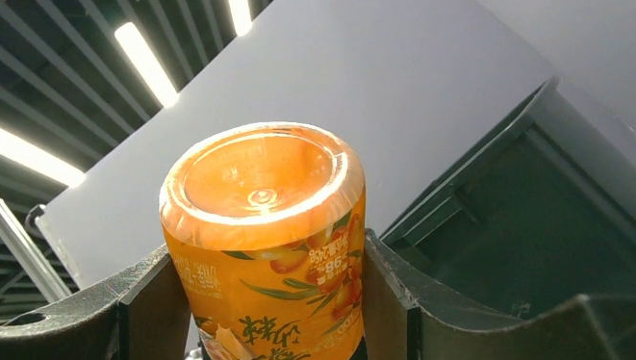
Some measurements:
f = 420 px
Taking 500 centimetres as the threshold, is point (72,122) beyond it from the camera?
No.
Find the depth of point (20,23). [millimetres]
It's about 2581 millimetres away.
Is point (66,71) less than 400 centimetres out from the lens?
Yes.
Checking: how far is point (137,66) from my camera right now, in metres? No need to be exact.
Depth: 3.29 metres.
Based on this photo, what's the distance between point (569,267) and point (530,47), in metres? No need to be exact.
Best guess: 0.61 metres.
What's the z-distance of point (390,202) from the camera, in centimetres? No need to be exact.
Maybe 82 centimetres.
